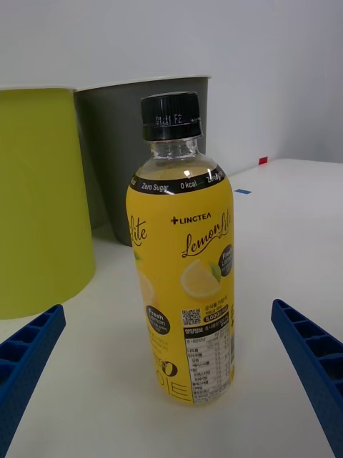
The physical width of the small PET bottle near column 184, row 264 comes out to 5.9 cm.
